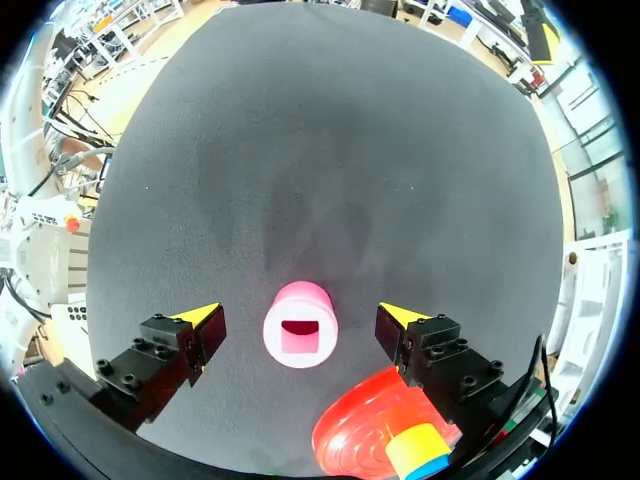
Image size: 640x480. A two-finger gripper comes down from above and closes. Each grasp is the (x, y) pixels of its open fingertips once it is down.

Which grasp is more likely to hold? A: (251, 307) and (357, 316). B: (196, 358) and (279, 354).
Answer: A

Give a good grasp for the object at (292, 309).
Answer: [[256, 308], [350, 322]]

